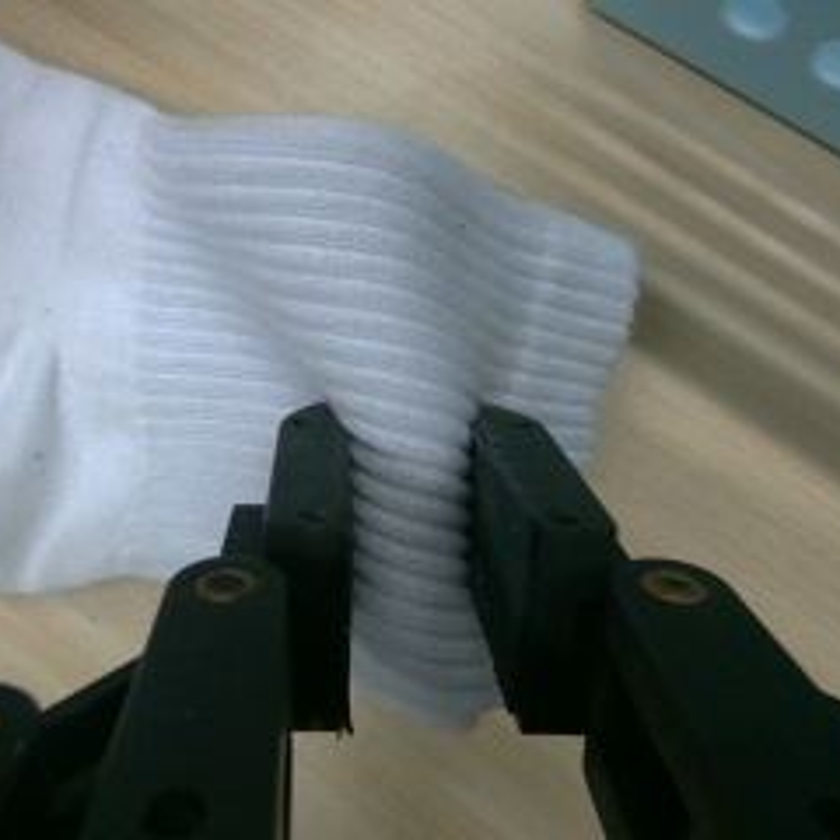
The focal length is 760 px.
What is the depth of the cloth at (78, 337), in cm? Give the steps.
True size ≈ 8.2 cm
Edges: (4, 588), (147, 105)
Size in pixels = √((147 − 4)² + (588 − 105)²) = 504 px
Distance from the camera = focal length × true size ÷ size in pixels = 760 × 8.2 ÷ 504 = 12.4 cm
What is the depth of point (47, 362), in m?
0.112
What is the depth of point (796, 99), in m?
0.122
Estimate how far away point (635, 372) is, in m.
0.132
